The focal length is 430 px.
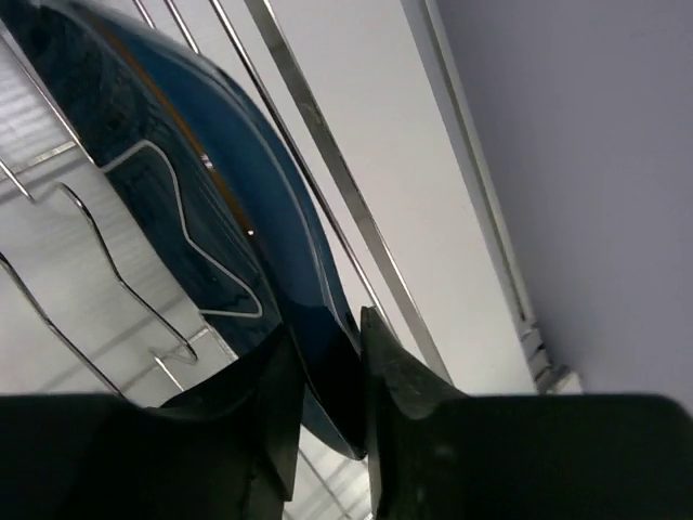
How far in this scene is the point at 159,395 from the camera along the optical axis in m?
0.246

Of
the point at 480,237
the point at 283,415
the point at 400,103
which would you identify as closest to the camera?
the point at 283,415

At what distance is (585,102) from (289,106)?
0.215m

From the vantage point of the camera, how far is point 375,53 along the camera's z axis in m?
0.301

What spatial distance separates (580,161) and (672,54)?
93 mm

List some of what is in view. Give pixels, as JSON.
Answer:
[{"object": "dark blue leaf-shaped plate", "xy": [195, 205]}]

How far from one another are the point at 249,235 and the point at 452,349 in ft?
0.971

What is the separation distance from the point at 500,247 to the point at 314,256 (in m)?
0.343

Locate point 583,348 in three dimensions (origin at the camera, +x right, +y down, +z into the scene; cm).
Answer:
(24.5, 8.9, 44.5)

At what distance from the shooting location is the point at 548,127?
0.343m

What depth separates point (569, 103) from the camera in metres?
0.320

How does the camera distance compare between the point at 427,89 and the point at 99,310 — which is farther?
the point at 427,89

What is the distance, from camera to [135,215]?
0.705 feet

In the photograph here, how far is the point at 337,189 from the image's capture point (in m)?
0.295

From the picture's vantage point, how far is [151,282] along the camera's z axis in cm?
23.9

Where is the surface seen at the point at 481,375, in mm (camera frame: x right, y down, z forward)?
(122, 103, 393)

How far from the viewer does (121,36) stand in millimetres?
100

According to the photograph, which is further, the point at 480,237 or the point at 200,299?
the point at 480,237
